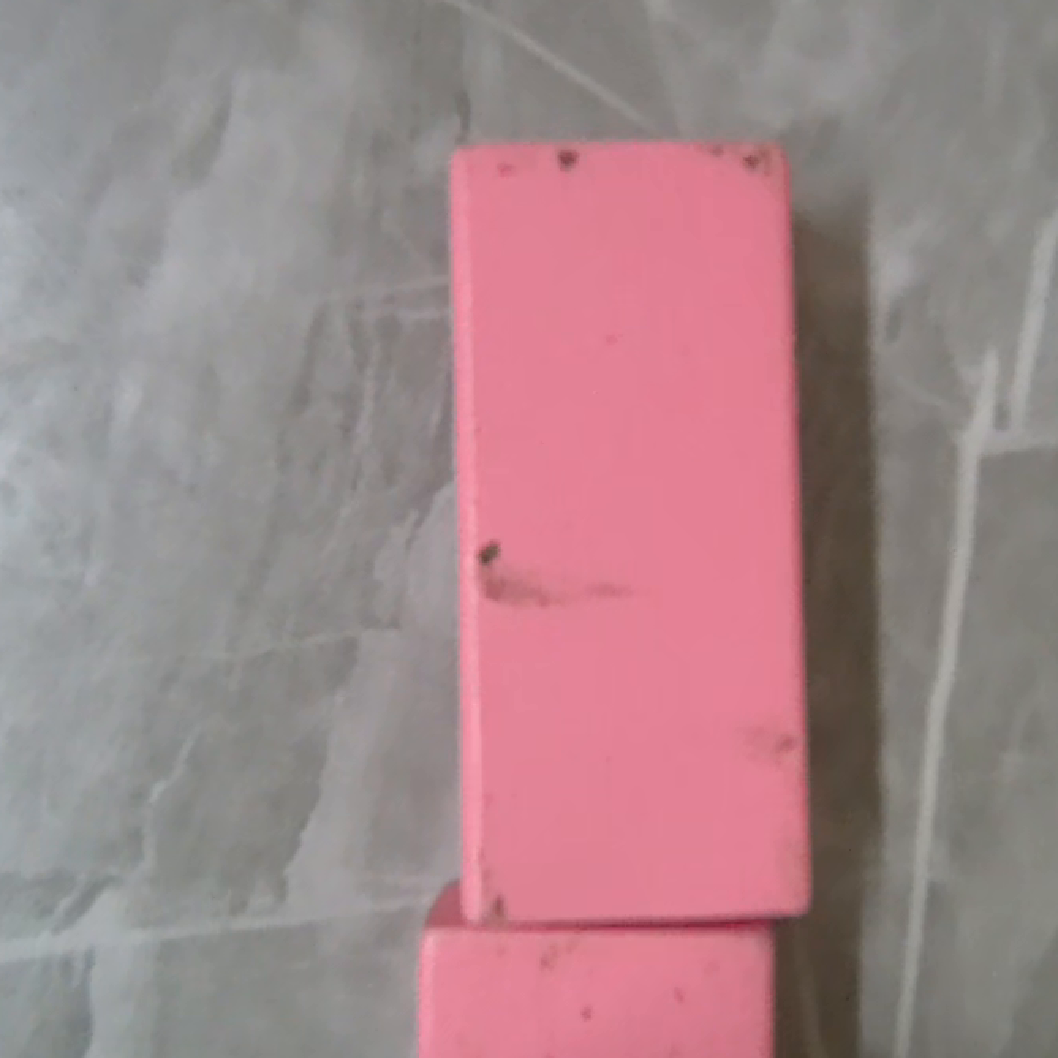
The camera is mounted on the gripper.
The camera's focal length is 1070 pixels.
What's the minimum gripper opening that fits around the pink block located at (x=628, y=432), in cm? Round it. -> 3
